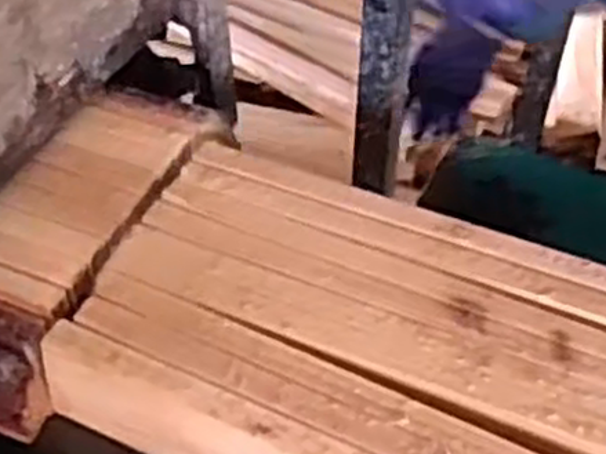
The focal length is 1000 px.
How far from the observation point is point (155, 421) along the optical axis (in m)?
0.580

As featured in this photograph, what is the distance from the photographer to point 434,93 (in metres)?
1.094

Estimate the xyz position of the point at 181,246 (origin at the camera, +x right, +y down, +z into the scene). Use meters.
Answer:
(-0.074, 0.012, 0.635)

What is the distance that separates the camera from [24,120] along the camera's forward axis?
64.2 cm

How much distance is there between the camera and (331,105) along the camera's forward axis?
1.247 m

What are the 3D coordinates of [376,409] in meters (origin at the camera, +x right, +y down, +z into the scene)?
(0.041, 0.100, 0.553)

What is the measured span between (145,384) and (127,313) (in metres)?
0.049

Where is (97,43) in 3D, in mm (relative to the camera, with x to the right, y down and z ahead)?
(-136, -124, 689)

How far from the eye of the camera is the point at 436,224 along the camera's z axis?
65.3 cm

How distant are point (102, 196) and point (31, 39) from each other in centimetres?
10.7

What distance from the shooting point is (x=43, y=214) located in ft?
2.122

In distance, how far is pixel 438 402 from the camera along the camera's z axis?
558 mm

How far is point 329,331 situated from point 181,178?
15.7 cm

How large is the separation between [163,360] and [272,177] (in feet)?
0.526

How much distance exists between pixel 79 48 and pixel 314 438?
30.5 centimetres

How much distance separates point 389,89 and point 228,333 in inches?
15.18

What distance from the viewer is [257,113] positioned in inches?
48.68

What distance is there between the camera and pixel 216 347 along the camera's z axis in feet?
1.900
